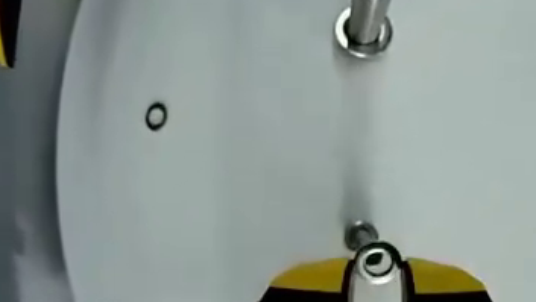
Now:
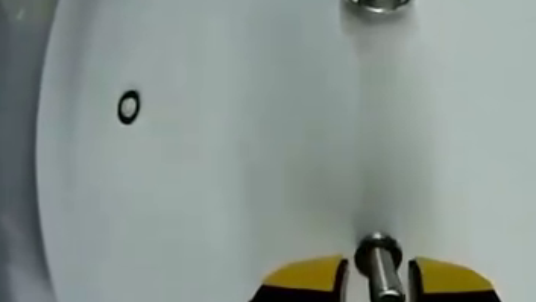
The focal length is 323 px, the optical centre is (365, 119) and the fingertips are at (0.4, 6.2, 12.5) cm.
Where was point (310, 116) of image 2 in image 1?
[308, 136]
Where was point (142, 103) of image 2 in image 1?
[168, 114]
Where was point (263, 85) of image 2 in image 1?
[271, 108]
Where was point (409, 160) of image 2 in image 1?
[385, 175]
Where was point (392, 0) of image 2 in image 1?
[373, 47]
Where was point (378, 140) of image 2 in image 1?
[361, 158]
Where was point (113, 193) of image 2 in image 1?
[138, 190]
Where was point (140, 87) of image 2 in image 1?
[166, 99]
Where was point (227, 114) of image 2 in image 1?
[241, 129]
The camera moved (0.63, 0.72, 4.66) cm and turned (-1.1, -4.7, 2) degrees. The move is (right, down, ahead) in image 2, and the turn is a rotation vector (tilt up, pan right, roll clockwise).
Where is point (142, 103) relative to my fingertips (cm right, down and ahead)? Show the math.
In image 1: (168, 114)
Lens distortion: too large to triangulate
Estimated depth ≈ 14.3 cm
Right of the camera ≈ -12.0 cm
Down from the camera ≈ -0.9 cm
Offset = (right, down, depth) − fingertips = (-12.0, -0.9, 14.3) − (0.4, 6.2, 12.5) = (-12.4, -7.1, 1.8) cm
Between the fingers? no
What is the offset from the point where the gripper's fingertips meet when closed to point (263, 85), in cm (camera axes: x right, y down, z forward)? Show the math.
In image 1: (271, 108)
Lens distortion: small
Without the rotation = (271, 108) rotated by (1.1, 4.7, -2) degrees = (299, 105)
Shift in x = 299 − 263 = 36 px
Pixels from centre = 299 − 365 = -66 px
Depth = (focal length × move right − pixels from centre × move ahead) / shift = (323 × 0.63 − (-66) × 4.66) / 36 = (203.49 − (-307.56)) / 36 = 511.05 / 36 = 14.2 cm
Right of the camera ≈ -4.7 cm
Down from the camera ≈ -1.6 cm
Offset = (right, down, depth) − fingertips = (-4.7, -1.6, 14.2) − (0.4, 6.2, 12.5) = (-5.1, -7.8, 1.7) cm
Between the fingers? no
